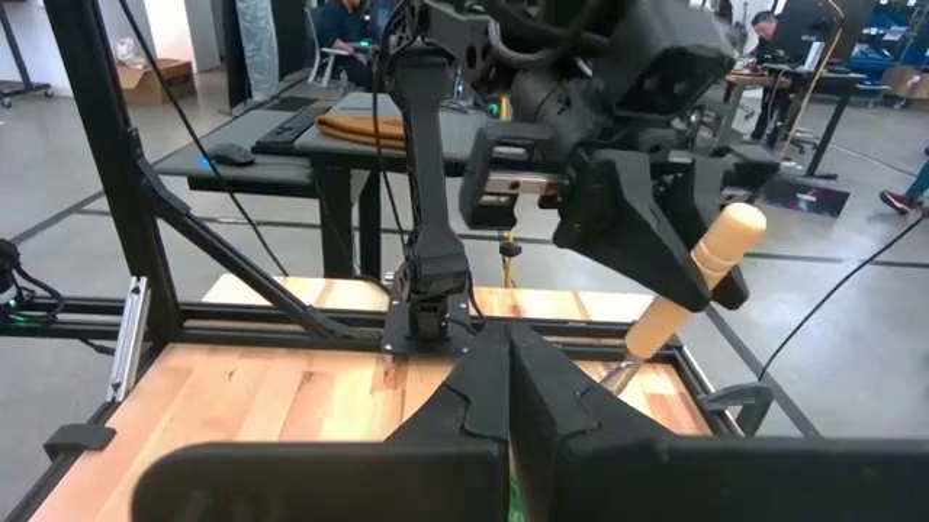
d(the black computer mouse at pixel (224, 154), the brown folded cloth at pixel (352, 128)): 12.4 inches.
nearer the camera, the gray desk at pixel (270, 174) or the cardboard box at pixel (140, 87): The gray desk.
